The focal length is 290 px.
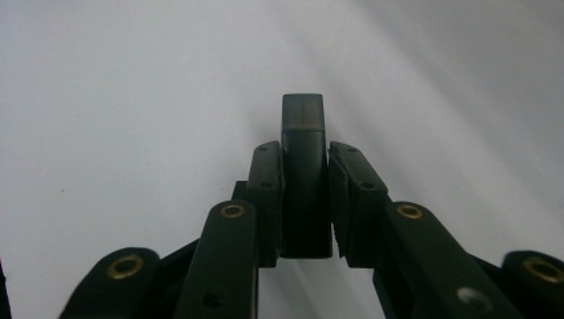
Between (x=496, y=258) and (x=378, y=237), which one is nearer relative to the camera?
(x=378, y=237)

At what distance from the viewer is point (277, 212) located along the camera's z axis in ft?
0.24

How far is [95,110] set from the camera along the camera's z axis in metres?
0.14

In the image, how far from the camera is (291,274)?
0.371 feet

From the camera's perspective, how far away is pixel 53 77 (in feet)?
0.49

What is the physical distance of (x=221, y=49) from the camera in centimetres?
15.5

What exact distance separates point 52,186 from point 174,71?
7.8 centimetres

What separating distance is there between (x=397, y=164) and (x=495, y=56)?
8.6 centimetres

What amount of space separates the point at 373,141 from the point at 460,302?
0.10 m

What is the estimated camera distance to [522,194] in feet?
0.41

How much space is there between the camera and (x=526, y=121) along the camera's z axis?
13.7 centimetres

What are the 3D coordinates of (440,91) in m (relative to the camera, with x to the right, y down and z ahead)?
(0.080, -0.034, 0.144)

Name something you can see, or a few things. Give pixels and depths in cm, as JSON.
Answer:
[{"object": "small dark block", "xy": [305, 173], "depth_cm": 9.1}]

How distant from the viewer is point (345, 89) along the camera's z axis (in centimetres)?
14.5

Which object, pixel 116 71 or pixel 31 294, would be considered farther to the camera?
pixel 116 71

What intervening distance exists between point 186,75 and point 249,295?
12.9 centimetres

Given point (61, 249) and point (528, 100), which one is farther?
point (528, 100)

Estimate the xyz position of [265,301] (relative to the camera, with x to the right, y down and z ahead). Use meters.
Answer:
(-0.006, 0.054, 0.110)
